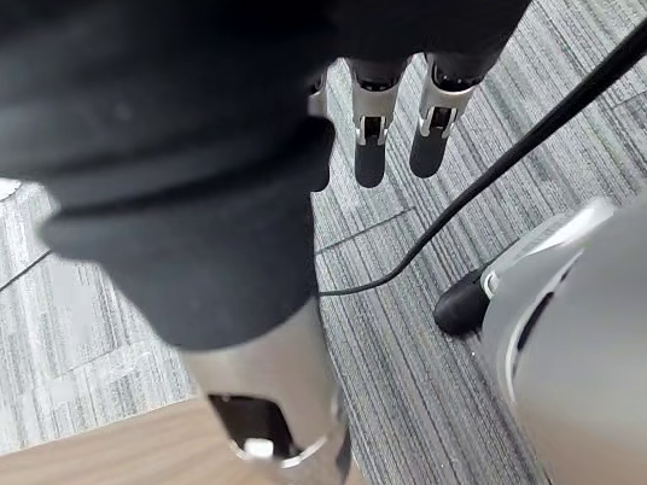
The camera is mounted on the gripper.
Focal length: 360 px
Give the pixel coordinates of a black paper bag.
I don't see the black paper bag anywhere in the frame.

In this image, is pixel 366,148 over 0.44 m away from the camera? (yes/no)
No.

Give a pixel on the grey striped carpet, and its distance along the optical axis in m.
89,344, 0.760 m

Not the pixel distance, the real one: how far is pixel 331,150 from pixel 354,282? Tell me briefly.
Just about 0.564 m.

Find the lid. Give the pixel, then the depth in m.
I can't find the lid in this picture.

